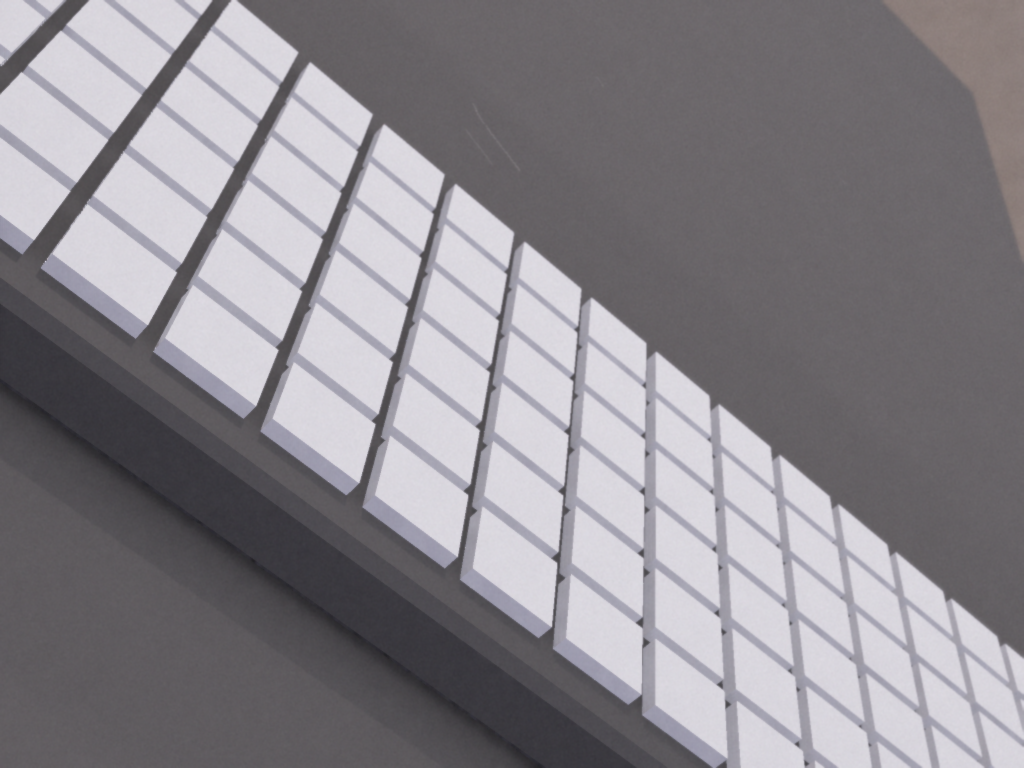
From the spot at pixel (966, 162), how far is the spot at pixel (679, 719) (cm)?
68.4 cm.
How much farther than the spot at pixel (198, 729) is the spot at pixel (966, 162) from the camera (cm)?
67.4 cm.
Which one is closer up, the spot at pixel (337, 236) or the spot at pixel (202, 576)?
The spot at pixel (202, 576).
Can you tell me whether the spot at pixel (679, 719) or the spot at pixel (550, 146) is closer to the camera?
The spot at pixel (679, 719).
what is distance between the spot at pixel (550, 146) and the spot at pixel (3, 93)
Measure in cm.
22.0 cm.
Can you estimate how far the spot at pixel (337, 236) is from the spot at pixel (202, 576) (cm)?
8.0 cm.
What's the distance to the spot at pixel (3, 93) from the camera position (cm)?
23.9 cm.
